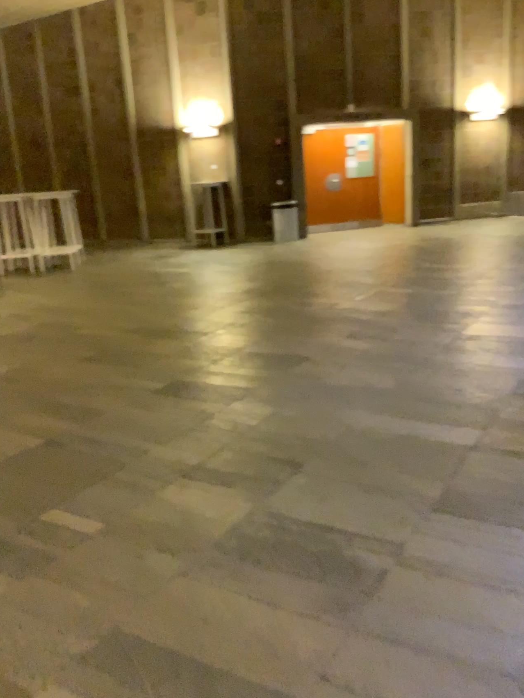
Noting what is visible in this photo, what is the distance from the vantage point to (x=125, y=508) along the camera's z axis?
259cm

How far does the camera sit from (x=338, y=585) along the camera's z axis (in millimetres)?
2006

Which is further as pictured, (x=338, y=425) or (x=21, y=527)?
(x=338, y=425)

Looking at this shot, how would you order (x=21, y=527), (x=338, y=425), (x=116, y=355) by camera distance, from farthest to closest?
(x=116, y=355) > (x=338, y=425) > (x=21, y=527)

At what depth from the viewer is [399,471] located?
2.74m

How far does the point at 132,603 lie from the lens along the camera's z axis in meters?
1.99

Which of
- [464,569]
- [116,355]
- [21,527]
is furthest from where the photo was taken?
[116,355]

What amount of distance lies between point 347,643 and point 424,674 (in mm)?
215

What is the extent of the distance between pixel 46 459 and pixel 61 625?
133 centimetres

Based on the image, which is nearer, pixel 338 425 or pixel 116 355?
pixel 338 425

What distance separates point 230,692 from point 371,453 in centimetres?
149

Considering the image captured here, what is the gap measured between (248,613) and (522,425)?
1.83 m

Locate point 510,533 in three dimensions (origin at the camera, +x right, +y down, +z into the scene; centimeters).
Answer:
(84, 62, 224)

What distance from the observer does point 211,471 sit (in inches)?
113

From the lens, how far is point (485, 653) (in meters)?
1.67

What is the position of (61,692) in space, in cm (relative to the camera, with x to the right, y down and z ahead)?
(-50, 86, 165)

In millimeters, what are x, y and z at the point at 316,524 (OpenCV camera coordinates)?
(196, 630, 2380)

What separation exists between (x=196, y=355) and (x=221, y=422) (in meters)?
1.31

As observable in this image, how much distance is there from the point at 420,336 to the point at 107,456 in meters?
2.64

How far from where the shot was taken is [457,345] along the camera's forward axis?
4568 mm

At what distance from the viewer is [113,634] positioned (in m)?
1.86

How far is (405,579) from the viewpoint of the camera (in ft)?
6.59
